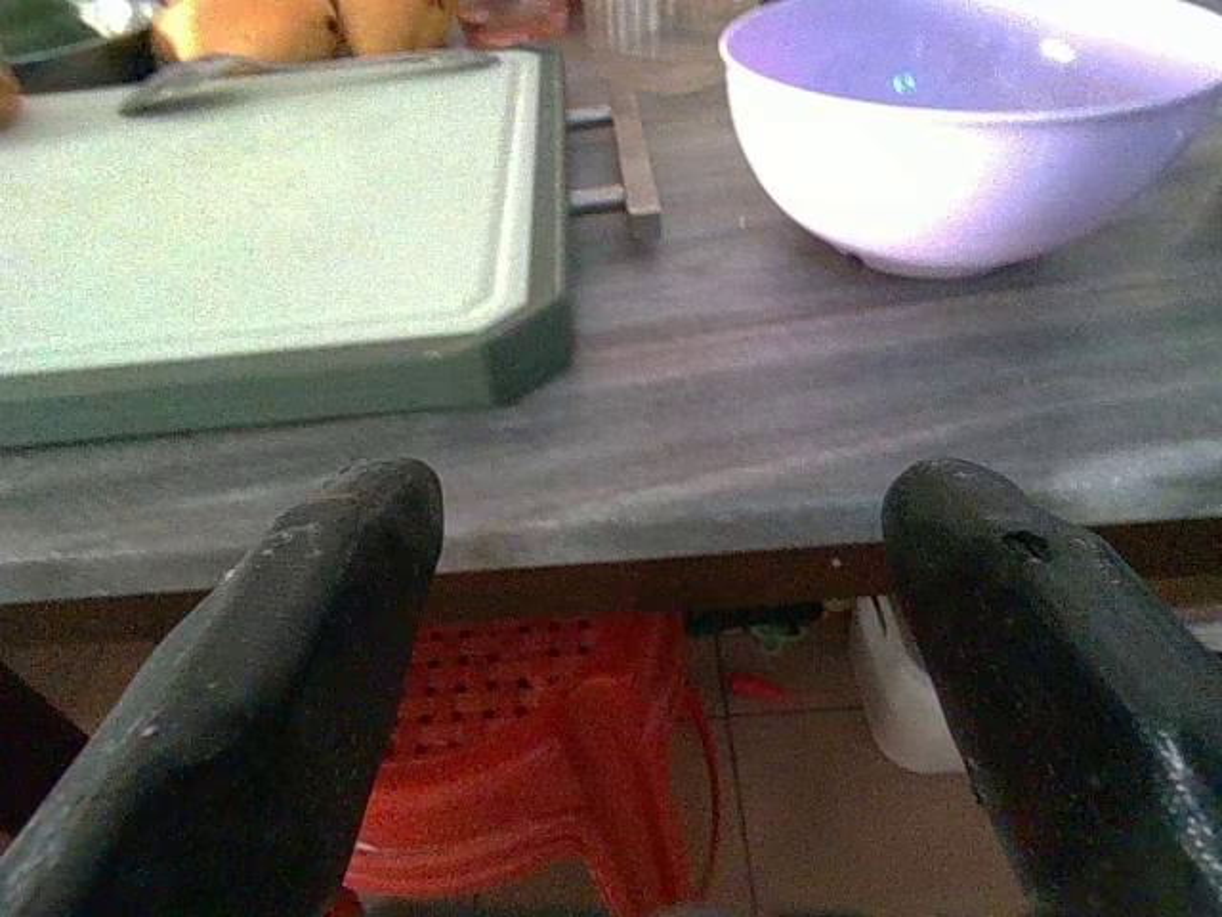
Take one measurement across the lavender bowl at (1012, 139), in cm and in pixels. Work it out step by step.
Actual size ≈ 11.3 cm
Opposite edges: (737, 139), (1190, 139)
Size in the image = 1190 − 737 = 453 px
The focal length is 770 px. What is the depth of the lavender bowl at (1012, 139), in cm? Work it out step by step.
Depth = focal length × actual size ÷ size in the image = 770 × 11.3 ÷ 453 = 19.2 cm
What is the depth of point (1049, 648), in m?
0.067
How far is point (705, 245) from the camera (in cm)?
26.5
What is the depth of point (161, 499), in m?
0.192
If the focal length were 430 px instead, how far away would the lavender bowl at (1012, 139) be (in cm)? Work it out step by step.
Depth = focal length × actual size ÷ size in the image = 430 × 11.3 ÷ 453 = 10.7 cm
